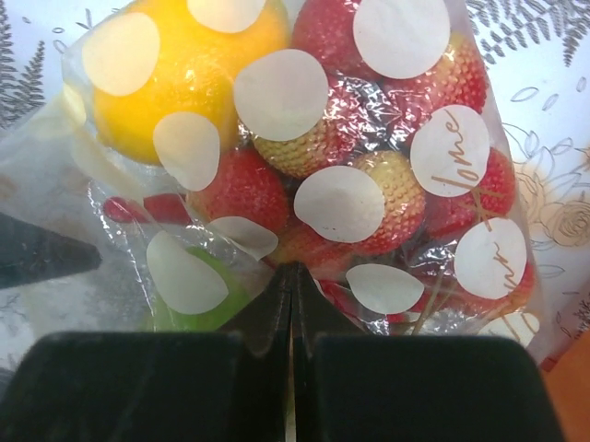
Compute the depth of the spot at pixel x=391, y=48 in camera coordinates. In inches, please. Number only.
4.4
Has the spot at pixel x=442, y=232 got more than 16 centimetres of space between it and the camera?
No
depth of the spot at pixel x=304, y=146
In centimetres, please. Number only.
11.9
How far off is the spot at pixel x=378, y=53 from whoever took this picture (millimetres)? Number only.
112
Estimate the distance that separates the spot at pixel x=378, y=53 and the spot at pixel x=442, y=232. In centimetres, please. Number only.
6.2
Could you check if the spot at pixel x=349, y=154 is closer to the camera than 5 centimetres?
No
